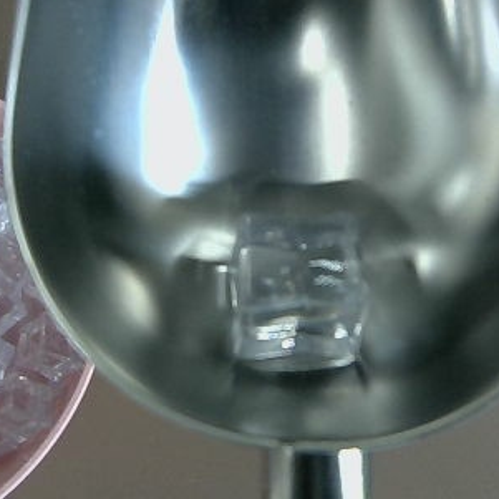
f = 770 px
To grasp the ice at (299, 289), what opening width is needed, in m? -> 0.024 m
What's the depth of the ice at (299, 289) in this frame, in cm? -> 13.6 cm
